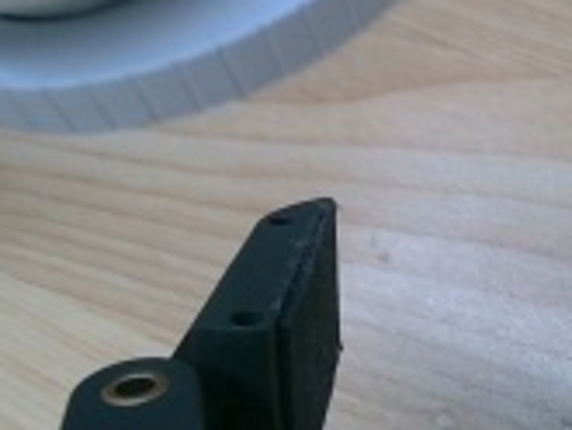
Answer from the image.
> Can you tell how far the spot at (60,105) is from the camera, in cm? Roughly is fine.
18 cm
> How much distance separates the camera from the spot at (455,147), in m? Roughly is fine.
0.15 m
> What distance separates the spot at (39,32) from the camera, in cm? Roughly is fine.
19 cm
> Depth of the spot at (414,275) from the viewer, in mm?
139 mm
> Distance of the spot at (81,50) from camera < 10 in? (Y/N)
Y
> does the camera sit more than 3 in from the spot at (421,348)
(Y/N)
Y
